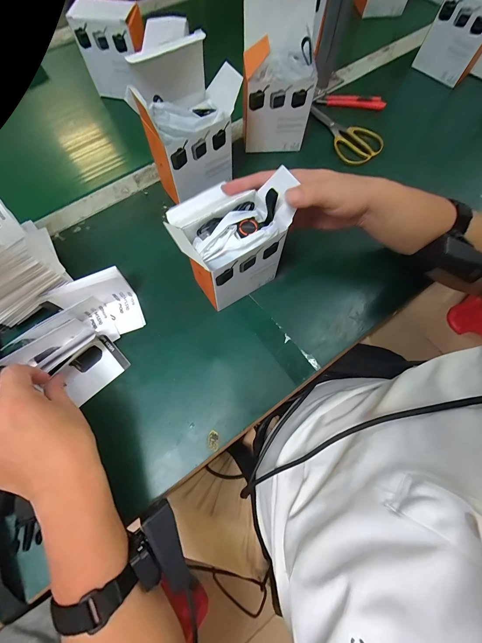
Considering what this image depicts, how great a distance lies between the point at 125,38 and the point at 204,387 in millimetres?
563

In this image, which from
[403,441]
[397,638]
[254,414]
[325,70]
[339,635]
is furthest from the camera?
[325,70]

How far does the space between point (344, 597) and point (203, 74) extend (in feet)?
1.762

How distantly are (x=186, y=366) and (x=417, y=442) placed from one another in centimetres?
25.3

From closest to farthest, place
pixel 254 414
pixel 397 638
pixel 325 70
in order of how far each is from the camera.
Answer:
1. pixel 397 638
2. pixel 254 414
3. pixel 325 70

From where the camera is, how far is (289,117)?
42.4cm

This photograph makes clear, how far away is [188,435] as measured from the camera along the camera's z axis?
32.5 cm

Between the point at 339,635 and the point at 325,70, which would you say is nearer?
the point at 339,635

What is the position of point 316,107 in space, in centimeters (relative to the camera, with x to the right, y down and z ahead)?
(14.2, -40.4, 51.6)

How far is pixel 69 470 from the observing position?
0.760 feet

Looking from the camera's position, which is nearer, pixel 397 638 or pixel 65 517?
pixel 397 638

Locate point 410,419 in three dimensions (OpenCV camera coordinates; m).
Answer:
(0.146, 0.084, 0.234)

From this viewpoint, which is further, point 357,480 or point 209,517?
point 209,517

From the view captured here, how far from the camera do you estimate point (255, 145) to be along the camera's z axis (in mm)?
470

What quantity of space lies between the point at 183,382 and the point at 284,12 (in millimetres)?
484

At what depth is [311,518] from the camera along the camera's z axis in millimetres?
249

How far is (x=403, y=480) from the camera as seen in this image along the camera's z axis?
20.0 cm

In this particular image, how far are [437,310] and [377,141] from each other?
782 mm

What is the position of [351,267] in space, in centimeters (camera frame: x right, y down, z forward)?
(17.1, -8.3, 42.4)

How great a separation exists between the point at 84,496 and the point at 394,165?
0.934 m

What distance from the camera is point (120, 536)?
250 mm

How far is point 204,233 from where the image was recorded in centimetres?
29.7

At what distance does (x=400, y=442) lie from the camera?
22.5cm
